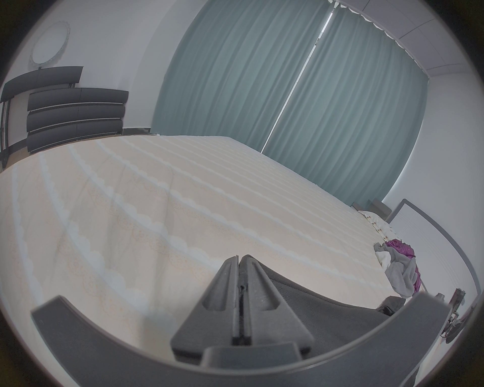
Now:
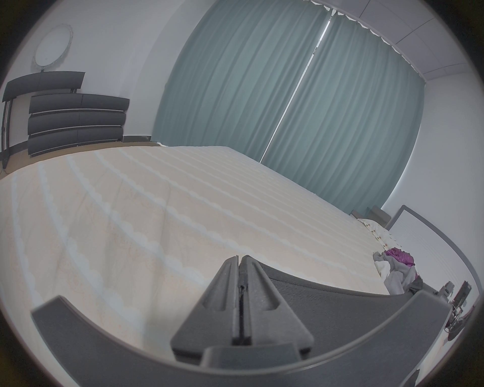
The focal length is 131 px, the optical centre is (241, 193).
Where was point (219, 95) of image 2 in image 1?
[219, 86]
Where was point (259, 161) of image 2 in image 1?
[261, 151]
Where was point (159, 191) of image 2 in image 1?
[162, 175]
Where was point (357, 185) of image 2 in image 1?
[358, 178]
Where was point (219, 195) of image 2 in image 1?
[222, 181]
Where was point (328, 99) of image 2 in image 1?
[330, 90]
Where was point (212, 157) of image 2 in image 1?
[213, 146]
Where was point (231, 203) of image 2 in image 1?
[234, 189]
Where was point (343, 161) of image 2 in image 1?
[345, 153]
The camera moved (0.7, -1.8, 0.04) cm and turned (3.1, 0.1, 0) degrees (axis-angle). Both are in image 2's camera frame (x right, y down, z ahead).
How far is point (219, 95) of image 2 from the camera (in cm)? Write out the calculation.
Same point in image 1: (219, 86)
Lens distortion: too large to triangulate
Depth by eye ≈ 128.4 cm
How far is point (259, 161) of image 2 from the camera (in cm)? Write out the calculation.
Same point in image 1: (261, 151)
Lens distortion: small
Without the rotation = (261, 151) rotated by (-3.1, -0.1, 0) degrees = (260, 159)
Shift in y = 159 − 161 = -2 px, too small to triangulate
Depth by eye ≈ 141.2 cm
